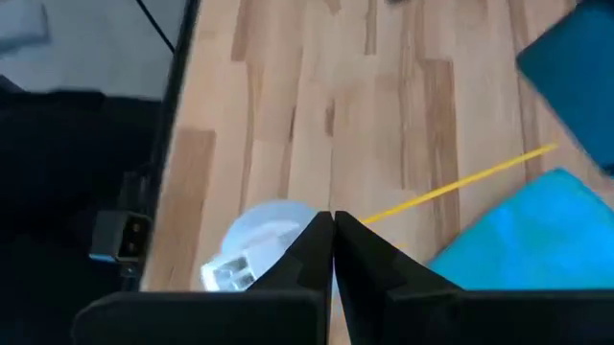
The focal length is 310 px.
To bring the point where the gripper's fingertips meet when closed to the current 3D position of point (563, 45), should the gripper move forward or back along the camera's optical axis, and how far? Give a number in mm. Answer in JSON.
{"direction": "forward", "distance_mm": 85}

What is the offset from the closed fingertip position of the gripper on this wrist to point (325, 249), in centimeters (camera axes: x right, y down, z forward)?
(-0.6, 0.0, -3.4)

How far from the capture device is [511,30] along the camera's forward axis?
1.217ft

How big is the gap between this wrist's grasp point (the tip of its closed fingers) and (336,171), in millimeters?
235

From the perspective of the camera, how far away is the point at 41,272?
1.582 feet

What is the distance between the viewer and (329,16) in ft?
1.288

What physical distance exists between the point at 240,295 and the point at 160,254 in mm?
338

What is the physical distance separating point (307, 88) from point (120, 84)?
3.906 ft

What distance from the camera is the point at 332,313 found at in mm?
317

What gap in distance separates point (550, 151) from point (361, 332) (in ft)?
1.195

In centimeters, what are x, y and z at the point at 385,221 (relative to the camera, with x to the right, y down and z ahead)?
(8.3, 5.2, 32.6)

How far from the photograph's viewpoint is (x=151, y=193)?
0.344m

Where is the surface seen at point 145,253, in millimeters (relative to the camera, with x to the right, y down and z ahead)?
(-164, 83, 317)

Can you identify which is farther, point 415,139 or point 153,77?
point 153,77

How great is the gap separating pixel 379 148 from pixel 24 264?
1.860 feet

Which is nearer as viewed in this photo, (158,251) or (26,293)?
(158,251)

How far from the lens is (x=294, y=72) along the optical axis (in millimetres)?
376

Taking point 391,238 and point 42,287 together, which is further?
point 42,287

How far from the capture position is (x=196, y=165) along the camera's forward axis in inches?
13.84

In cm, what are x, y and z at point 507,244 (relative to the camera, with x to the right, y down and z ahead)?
(19.2, 6.9, 29.4)

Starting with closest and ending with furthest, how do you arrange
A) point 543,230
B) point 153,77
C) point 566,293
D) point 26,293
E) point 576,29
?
point 566,293 < point 576,29 < point 543,230 < point 26,293 < point 153,77

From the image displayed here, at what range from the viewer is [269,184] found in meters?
0.342

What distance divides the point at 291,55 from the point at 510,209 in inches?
11.58

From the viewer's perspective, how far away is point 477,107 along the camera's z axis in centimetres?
35.0

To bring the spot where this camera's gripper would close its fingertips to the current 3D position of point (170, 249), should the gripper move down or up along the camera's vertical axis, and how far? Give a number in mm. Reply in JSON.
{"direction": "down", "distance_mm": 64}

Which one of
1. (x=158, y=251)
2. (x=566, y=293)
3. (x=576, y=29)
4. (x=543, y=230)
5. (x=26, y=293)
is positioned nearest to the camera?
(x=566, y=293)

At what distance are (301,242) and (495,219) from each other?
294 mm
